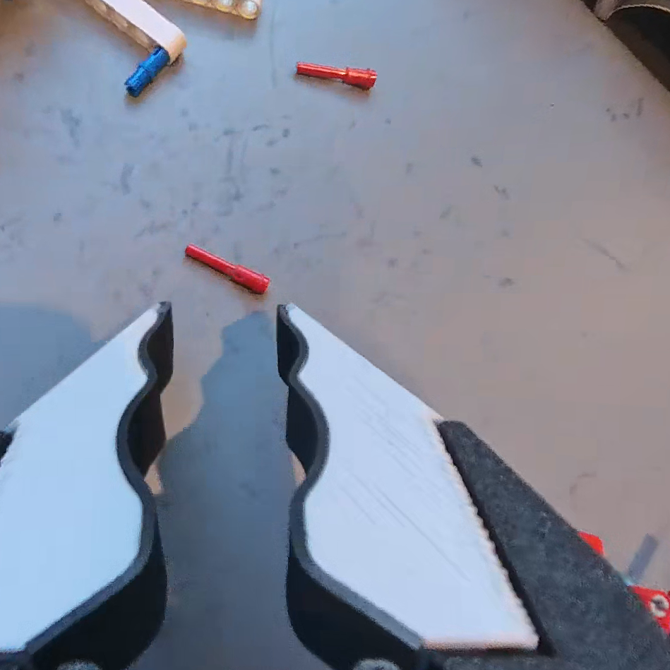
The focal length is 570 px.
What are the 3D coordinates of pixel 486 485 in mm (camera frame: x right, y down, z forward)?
(21, 23, 89)

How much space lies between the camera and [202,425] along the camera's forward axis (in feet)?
0.498

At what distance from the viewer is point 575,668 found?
65mm

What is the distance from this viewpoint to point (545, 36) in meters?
0.231

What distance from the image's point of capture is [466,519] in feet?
0.268

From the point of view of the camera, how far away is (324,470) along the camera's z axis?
86 mm

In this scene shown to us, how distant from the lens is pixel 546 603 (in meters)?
0.072

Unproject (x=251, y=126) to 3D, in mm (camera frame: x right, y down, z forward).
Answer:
(-28, -64, 181)

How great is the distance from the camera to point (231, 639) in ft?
0.459

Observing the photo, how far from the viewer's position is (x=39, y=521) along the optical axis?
2.74 inches

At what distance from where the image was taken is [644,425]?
7.93 inches

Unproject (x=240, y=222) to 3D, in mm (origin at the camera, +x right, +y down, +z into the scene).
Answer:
(-30, -33, 171)
